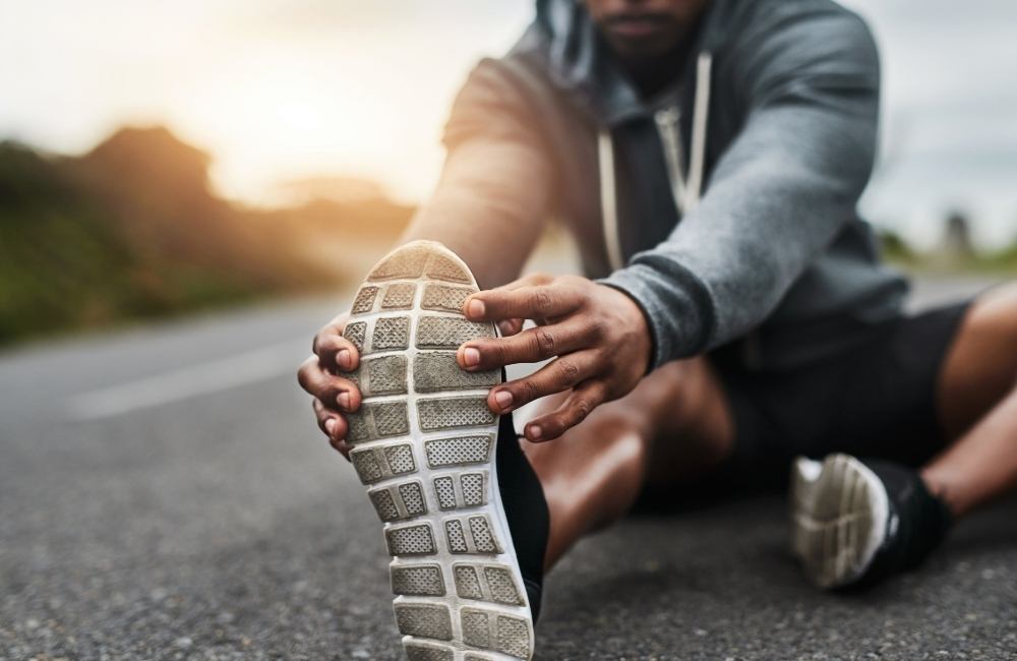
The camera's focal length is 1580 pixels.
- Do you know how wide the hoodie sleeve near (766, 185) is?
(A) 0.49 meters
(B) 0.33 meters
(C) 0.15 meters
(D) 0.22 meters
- (C) 0.15 meters
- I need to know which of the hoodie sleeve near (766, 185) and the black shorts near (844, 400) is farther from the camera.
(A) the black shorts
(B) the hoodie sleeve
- (A) the black shorts
